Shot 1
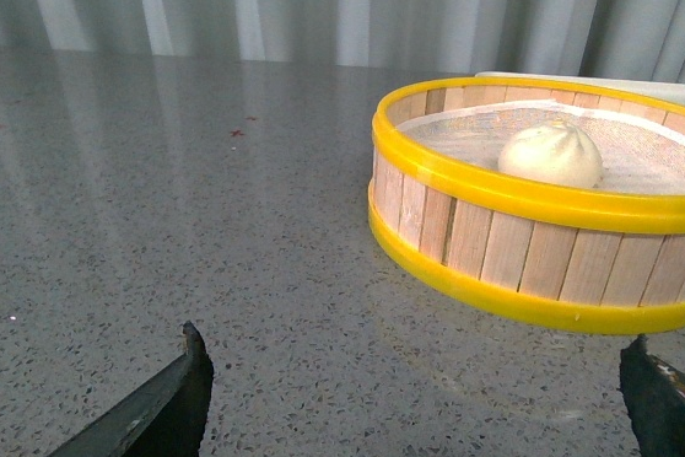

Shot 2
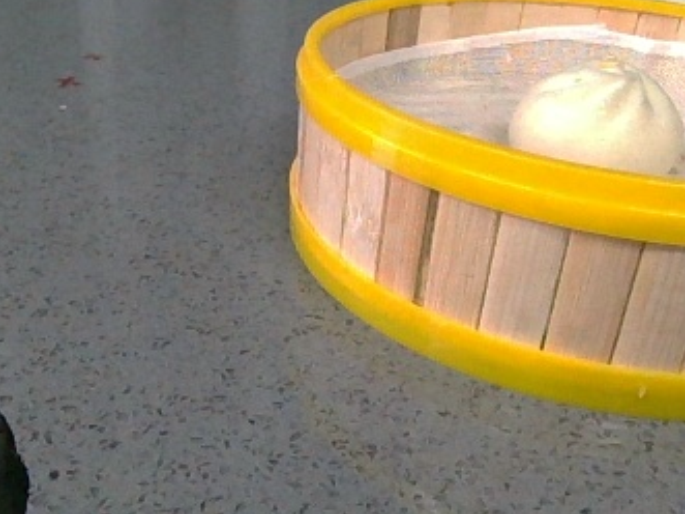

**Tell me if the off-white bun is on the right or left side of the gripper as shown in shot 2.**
Right

